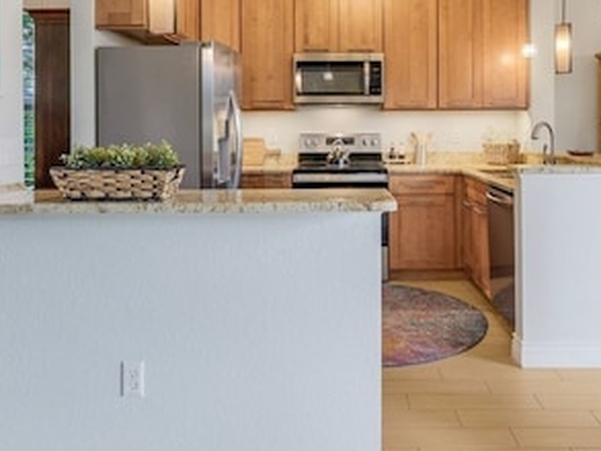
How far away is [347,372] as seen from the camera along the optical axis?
209 centimetres

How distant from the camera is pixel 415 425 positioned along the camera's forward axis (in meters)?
2.67

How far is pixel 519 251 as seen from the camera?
3251mm

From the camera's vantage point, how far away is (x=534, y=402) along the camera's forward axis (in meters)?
2.85

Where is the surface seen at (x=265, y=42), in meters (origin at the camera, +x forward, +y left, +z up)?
(5.05, 0.29, 1.55)

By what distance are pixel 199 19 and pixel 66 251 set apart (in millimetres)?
3059

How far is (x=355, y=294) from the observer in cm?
205

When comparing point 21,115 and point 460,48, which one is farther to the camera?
point 460,48

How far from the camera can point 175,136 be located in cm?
384

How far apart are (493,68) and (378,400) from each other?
3690 mm

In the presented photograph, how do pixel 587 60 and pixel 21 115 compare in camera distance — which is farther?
pixel 587 60

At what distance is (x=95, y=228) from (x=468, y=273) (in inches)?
134

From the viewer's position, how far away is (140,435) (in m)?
2.16

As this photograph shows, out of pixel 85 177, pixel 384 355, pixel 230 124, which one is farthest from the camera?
pixel 230 124

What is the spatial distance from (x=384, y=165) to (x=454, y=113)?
0.85m

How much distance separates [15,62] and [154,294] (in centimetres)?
141

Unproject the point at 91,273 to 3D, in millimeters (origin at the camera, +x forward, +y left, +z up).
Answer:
(2098, 674, -144)

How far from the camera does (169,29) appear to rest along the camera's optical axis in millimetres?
3855

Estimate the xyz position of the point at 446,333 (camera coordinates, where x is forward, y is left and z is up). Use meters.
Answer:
(3.76, -0.88, -0.63)

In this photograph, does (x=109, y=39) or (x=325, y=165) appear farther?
(x=325, y=165)

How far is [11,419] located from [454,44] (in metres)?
4.15

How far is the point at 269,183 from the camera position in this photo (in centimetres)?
490

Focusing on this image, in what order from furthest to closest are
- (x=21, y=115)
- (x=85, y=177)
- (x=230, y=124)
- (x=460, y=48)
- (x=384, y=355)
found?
(x=460, y=48) → (x=230, y=124) → (x=384, y=355) → (x=21, y=115) → (x=85, y=177)
